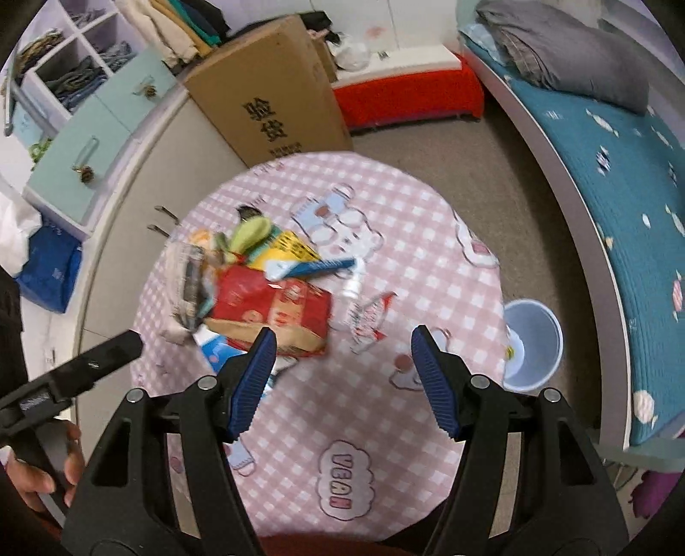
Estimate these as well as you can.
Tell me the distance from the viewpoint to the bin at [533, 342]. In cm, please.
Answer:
about 66 centimetres
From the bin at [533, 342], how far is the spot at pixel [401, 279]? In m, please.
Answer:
about 0.72 metres
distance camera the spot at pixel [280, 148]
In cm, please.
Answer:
about 104 centimetres
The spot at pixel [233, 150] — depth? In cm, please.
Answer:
about 104 centimetres
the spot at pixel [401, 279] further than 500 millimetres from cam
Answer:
no
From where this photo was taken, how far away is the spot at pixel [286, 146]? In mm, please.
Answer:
about 1028 millimetres
